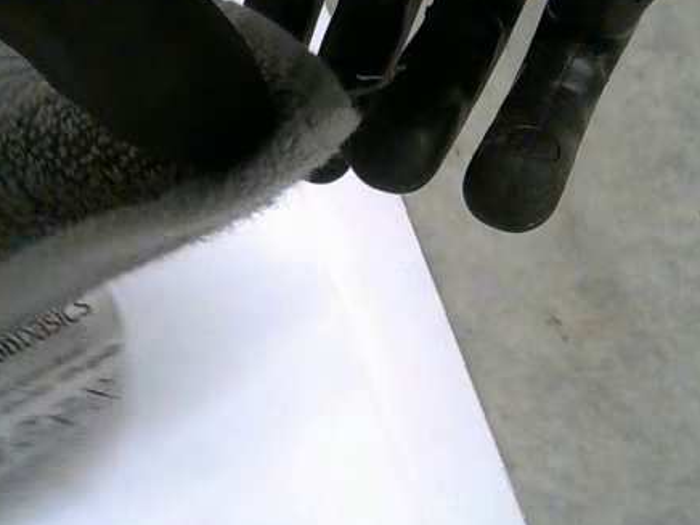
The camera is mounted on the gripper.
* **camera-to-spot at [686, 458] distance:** 59.6 centimetres.
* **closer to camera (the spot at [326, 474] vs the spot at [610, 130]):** The spot at [326, 474].
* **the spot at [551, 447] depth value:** 66.2 centimetres.
